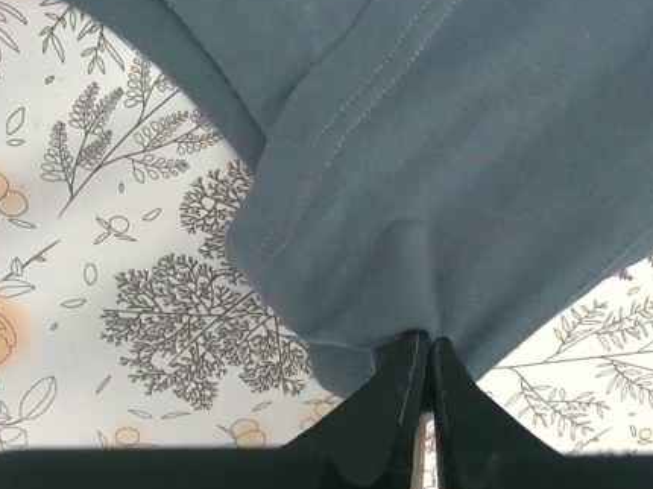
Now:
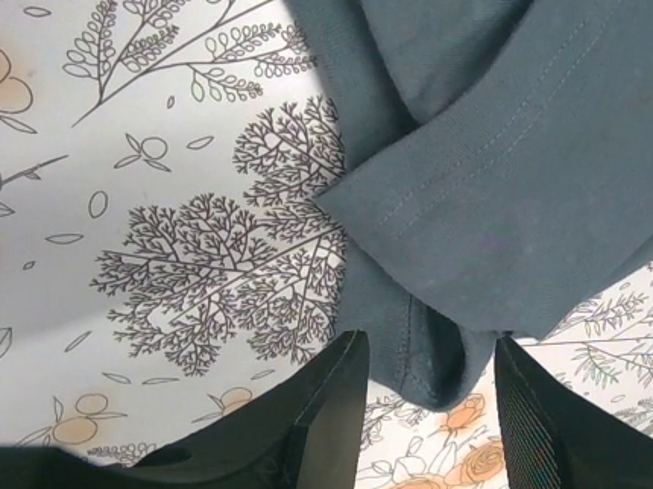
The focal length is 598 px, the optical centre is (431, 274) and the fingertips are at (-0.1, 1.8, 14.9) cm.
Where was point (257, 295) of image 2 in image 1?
[235, 335]
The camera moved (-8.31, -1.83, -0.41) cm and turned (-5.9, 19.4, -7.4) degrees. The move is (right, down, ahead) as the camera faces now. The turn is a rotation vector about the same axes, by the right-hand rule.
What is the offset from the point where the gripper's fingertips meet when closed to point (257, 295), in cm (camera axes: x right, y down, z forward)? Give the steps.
Match in image 1: (235, 335)
Lens distortion: small
With the camera's turn undone = (235, 335) rotated by (5.9, -19.4, 7.4) degrees = (-31, 233)
Disparity in x = -31 − 257 = -288 px
Pixels from centre = -31 − 431 = -462 px
Depth = (focal length × move right − pixels from centre × move ahead) ÷ disparity = (598 × (-8.31) − (-462) × (-0.41)) ÷ (-288) = (-4969.38 − 189.42) ÷ (-288) = -5158.8 ÷ (-288) = 17.9 cm
Right of the camera = (x − centre x) × depth ÷ focal length = (257 − 431) × 17.9 ÷ 598 = -5.2 cm
Down from the camera = (y − centre y) × depth ÷ focal length = (295 − 274) × 17.9 ÷ 598 = 0.6 cm
Offset = (right, down, depth) − fingertips = (-5.2, 0.6, 17.9) − (-0.1, 1.8, 14.9) = (-5.1, -1.2, 3.0) cm
Is that point where the fingertips would close? no
